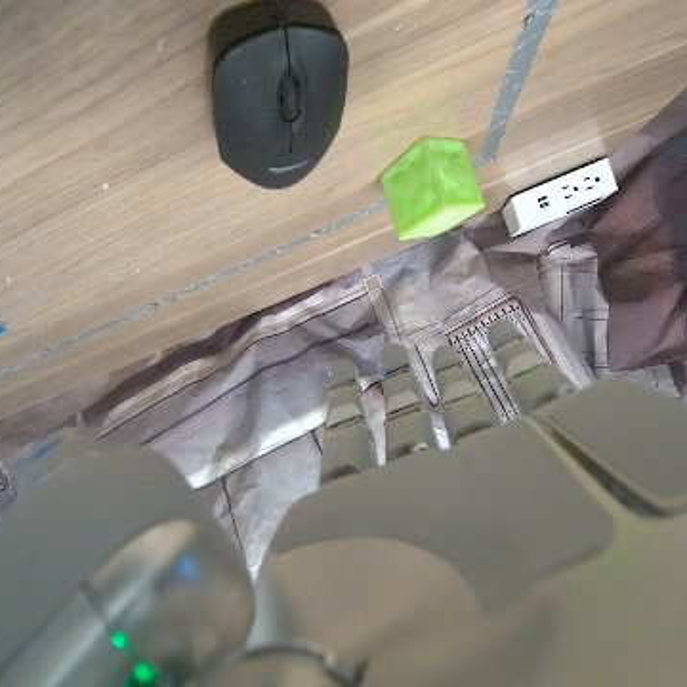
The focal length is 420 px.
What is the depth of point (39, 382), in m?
0.63
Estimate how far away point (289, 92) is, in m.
0.17
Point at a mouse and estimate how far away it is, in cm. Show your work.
Position in the image: (279, 54)
Edges: (212, 94), (344, 94)
Size in the image = 344 - 212 = 132 px
True size ≈ 5.4 cm
Depth = focal length × true size / size in the image = 420 × 5.4 / 132 = 17.2 cm
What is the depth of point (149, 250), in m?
0.33
